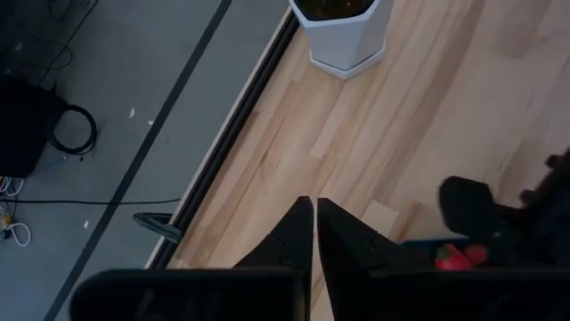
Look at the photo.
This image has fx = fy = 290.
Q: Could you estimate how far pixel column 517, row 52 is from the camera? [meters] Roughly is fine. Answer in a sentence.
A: The distance from the camera to pixel column 517, row 52 is 0.40 m.
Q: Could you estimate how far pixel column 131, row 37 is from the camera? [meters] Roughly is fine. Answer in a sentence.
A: The distance from the camera to pixel column 131, row 37 is 1.91 m.
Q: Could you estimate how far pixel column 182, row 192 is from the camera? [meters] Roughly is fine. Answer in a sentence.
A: The distance from the camera to pixel column 182, row 192 is 1.54 m.
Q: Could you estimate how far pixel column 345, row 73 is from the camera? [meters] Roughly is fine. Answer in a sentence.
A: The distance from the camera to pixel column 345, row 73 is 0.45 m.
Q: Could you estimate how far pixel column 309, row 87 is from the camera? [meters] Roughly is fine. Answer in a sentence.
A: The distance from the camera to pixel column 309, row 87 is 0.49 m.
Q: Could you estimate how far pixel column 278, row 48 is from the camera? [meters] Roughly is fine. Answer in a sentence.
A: The distance from the camera to pixel column 278, row 48 is 0.51 m.
